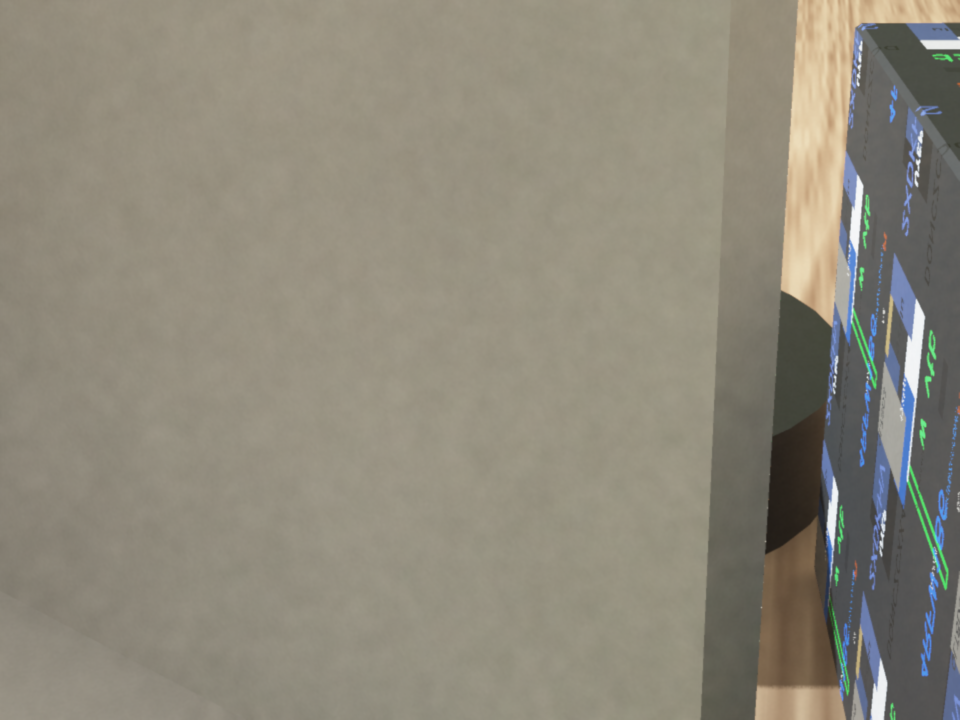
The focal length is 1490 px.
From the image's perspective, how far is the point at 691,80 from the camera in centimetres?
13.1

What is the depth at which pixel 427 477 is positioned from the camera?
170mm

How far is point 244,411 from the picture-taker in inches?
7.35

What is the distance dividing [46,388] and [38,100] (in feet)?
0.14

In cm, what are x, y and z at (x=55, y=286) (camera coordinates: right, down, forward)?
(-5.8, -1.0, 20.4)

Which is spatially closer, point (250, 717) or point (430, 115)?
point (430, 115)

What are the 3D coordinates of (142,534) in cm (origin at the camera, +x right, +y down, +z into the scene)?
(-4.8, 2.5, 21.1)

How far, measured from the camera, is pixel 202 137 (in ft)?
0.57

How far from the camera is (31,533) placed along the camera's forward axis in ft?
0.76

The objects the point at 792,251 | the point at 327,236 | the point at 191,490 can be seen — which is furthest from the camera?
the point at 792,251

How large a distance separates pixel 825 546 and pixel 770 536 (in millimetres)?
20

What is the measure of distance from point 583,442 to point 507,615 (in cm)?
2.7

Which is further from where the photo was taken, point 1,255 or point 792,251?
point 792,251

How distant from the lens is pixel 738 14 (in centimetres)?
12.8

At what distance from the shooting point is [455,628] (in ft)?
0.58

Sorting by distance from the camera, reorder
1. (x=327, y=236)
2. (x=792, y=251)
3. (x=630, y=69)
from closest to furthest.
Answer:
(x=630, y=69) < (x=327, y=236) < (x=792, y=251)

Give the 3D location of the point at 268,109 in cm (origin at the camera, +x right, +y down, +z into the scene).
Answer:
(-2.3, -2.8, 16.6)

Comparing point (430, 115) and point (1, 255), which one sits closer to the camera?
point (430, 115)

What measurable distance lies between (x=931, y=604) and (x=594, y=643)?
38mm

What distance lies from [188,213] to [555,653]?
2.68 inches

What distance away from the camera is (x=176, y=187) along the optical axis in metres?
0.18

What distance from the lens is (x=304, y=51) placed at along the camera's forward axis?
0.523ft

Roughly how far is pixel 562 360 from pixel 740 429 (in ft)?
0.06
